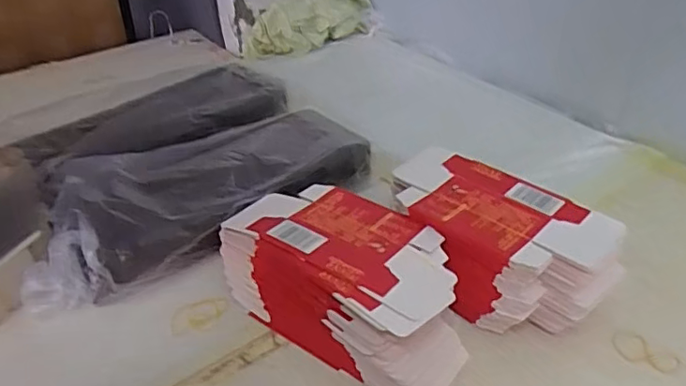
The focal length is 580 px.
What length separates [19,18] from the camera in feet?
3.455

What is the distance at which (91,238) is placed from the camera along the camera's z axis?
0.463m

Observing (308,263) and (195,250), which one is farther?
(195,250)

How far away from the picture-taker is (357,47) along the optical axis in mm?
934

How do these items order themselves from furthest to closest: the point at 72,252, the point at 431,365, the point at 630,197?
the point at 630,197, the point at 72,252, the point at 431,365

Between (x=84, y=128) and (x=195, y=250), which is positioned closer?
(x=195, y=250)

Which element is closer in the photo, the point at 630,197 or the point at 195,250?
the point at 195,250

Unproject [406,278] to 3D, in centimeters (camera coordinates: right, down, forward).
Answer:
(4.7, 6.4, 43.1)

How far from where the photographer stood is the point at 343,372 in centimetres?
43.6

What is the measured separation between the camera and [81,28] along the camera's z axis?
1073mm

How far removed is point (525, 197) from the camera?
1.655ft

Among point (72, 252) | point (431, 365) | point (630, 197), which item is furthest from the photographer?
point (630, 197)

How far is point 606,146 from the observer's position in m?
0.694

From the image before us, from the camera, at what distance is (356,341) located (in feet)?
1.367

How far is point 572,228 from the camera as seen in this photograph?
47.5 cm

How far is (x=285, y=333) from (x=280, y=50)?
0.564 metres

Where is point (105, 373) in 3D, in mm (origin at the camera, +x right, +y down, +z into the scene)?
(-182, 138, 443)

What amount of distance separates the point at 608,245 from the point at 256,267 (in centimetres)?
28.4

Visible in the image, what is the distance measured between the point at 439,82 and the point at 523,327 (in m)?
0.426

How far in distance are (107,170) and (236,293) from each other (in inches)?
6.34

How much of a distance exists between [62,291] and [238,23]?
556 mm

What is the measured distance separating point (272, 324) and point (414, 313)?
0.132 meters

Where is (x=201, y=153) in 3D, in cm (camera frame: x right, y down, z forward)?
(-13.9, -3.9, 56.9)
